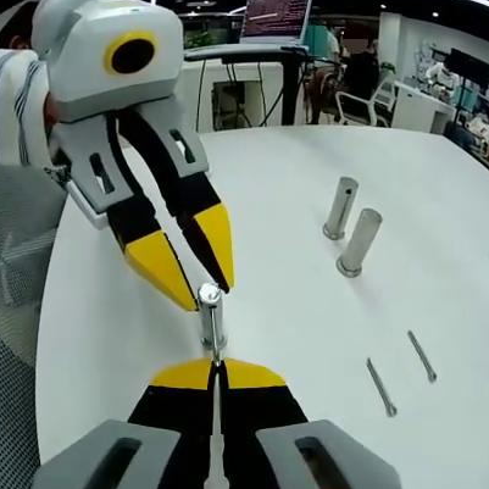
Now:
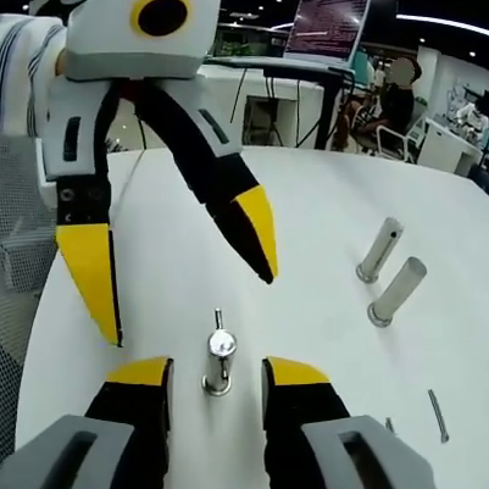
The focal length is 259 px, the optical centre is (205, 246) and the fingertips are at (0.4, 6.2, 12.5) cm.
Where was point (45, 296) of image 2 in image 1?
[44, 306]
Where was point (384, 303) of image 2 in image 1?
[350, 254]
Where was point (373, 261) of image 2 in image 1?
[336, 219]
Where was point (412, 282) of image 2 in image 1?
[371, 230]
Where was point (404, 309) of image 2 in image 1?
[369, 256]
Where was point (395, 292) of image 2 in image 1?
[358, 242]
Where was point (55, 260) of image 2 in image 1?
[48, 270]
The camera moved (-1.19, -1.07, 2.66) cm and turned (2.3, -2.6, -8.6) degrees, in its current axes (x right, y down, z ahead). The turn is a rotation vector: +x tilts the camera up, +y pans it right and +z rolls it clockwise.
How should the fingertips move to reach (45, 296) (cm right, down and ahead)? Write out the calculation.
Match in image 1: (44, 306)
Lens distortion: too large to triangulate
Estimated depth ≈ 19.6 cm
Right of the camera ≈ -14.2 cm
Down from the camera ≈ 4.5 cm
Offset = (right, down, depth) - fingertips = (-14.2, 4.5, 19.6) - (0.4, 6.2, 12.5) = (-14.6, -1.7, 7.1) cm
Would closing now pinch that exact spot? no
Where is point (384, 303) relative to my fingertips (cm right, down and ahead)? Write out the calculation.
Match in image 1: (350, 254)
Lens distortion: too large to triangulate
Estimated depth ≈ 16.9 cm
Right of the camera ≈ 14.4 cm
Down from the camera ≈ 4.5 cm
Offset = (right, down, depth) - fingertips = (14.4, 4.5, 16.9) - (0.4, 6.2, 12.5) = (14.0, -1.7, 4.4) cm
Would closing now pinch that exact spot? no
